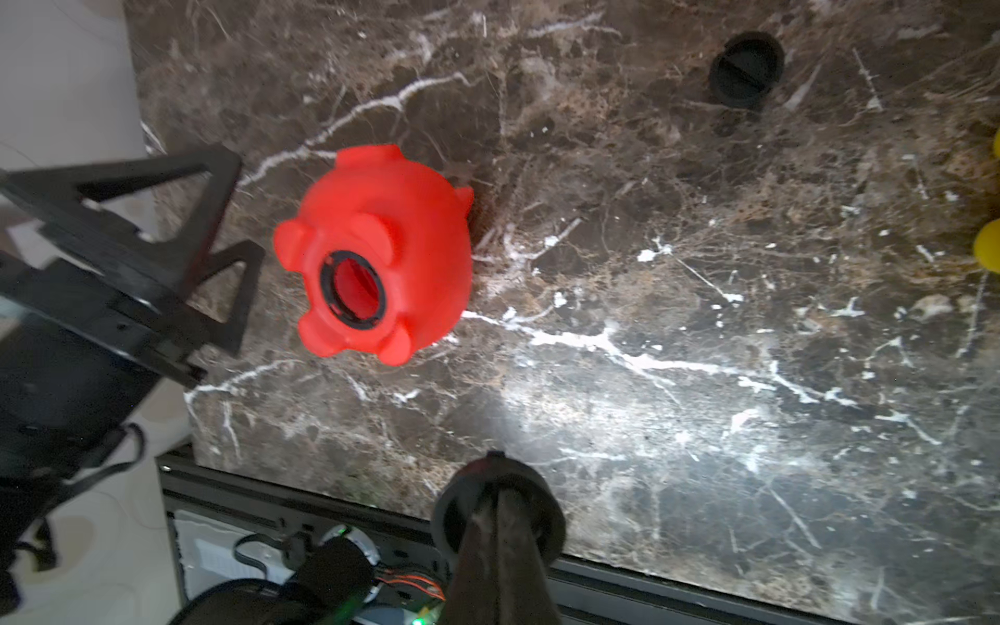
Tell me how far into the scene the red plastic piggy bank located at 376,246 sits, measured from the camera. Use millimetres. It's about 172 mm away.
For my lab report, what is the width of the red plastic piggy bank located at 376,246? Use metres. I'd say 0.106 m.
